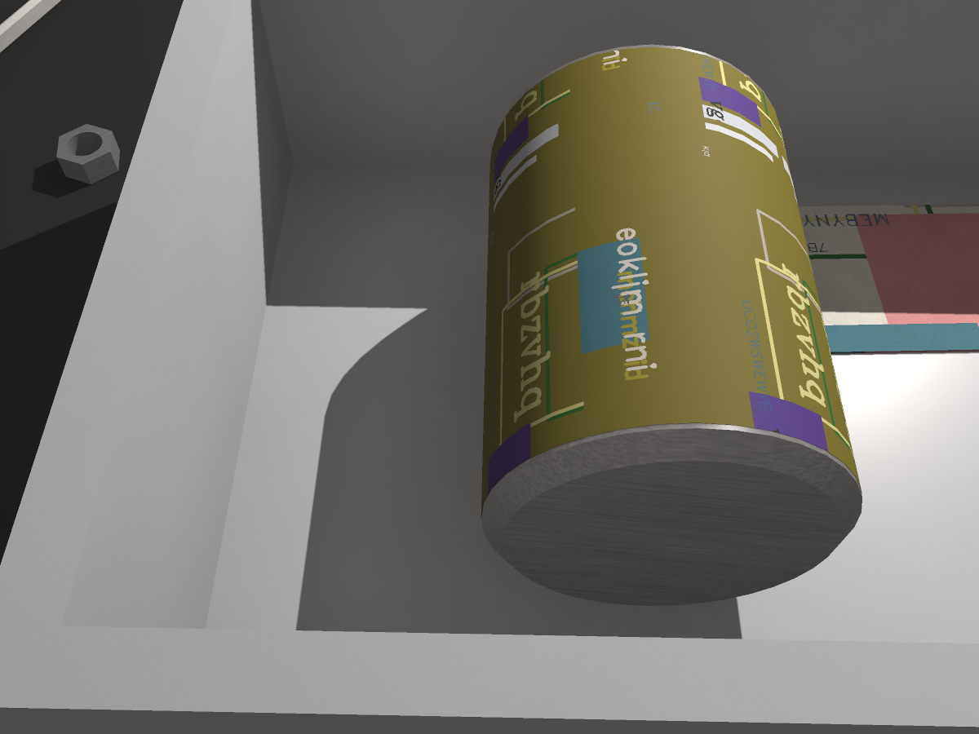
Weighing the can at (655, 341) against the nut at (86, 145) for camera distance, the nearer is the can.
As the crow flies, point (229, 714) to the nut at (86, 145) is 0.225m.
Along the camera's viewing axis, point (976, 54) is 0.269m out.
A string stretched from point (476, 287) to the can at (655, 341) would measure 0.109m.
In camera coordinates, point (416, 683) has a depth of 0.142m.
